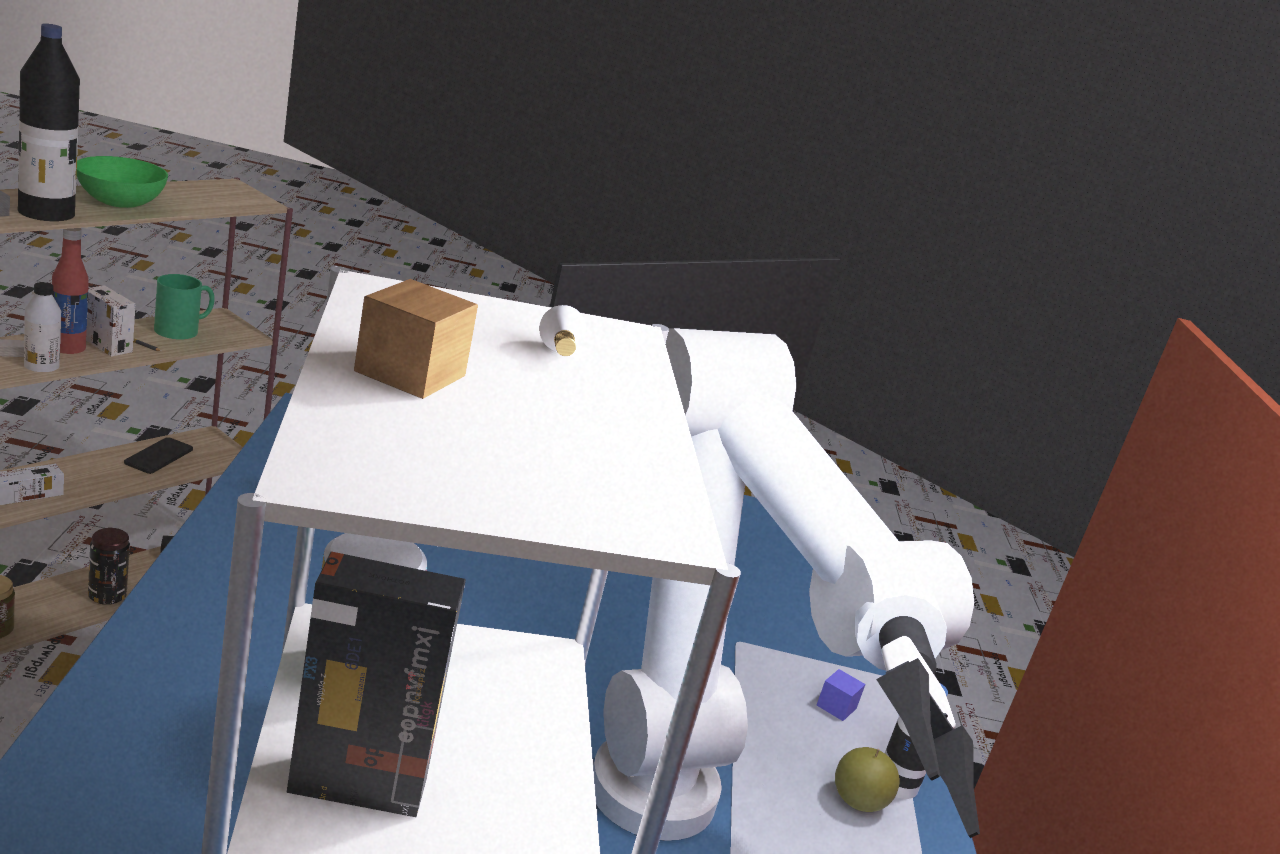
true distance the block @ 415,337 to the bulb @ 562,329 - 0.13 m.
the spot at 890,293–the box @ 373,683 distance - 3.44 m.
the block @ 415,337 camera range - 0.73 m.
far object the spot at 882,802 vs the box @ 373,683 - The spot at 882,802.
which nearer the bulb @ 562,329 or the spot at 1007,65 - The bulb @ 562,329.
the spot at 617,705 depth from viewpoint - 1.30 m.
